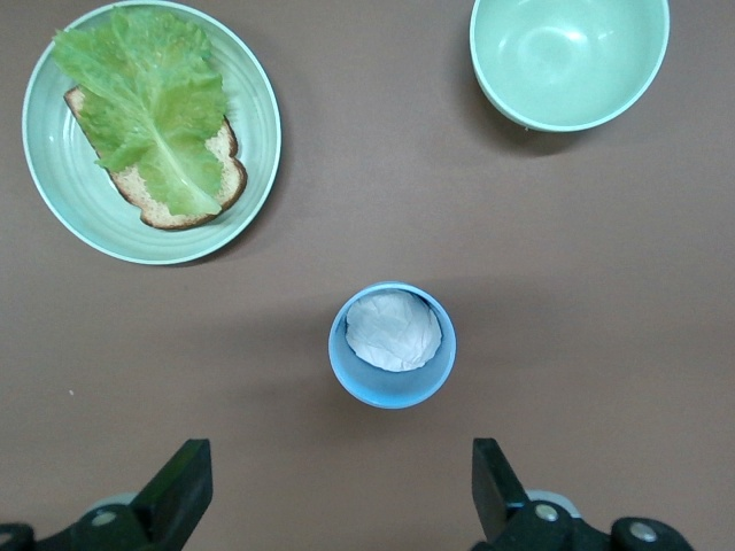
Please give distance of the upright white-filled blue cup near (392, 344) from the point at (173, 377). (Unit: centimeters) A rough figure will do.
20 cm
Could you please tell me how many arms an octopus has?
Eight arms.
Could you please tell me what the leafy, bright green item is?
It looks like a leaf of lettuce.
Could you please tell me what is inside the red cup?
The cup is blue, with something white and crumpled inside.
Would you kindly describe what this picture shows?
Seen from above, a brownish-grey surface holds a plate with lettuce on sliced bread, an empty pale green bowl and a blue cup with something white and crumpled inside, with two dark gripper fingers at the bottom edge.
